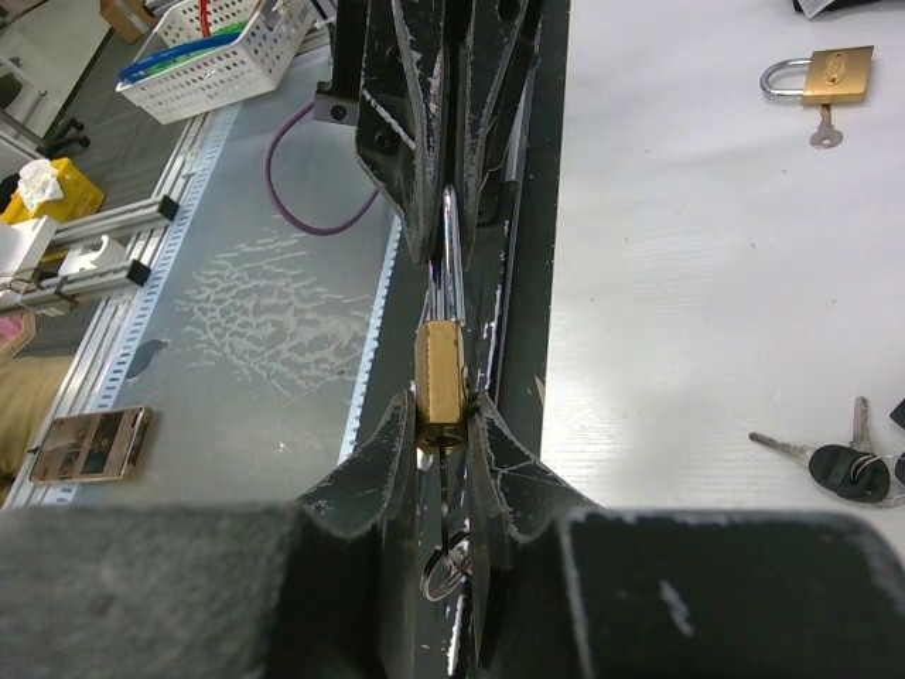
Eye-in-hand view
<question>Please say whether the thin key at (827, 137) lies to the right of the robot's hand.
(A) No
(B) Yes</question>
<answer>B</answer>
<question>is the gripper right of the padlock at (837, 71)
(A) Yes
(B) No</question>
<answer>B</answer>
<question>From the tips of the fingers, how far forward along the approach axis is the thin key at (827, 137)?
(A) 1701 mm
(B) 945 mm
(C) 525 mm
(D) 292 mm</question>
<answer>D</answer>
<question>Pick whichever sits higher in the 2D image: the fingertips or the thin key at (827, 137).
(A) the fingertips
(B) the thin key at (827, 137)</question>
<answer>B</answer>
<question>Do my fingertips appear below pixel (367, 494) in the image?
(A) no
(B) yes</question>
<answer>A</answer>
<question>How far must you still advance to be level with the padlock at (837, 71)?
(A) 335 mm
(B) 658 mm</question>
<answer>A</answer>
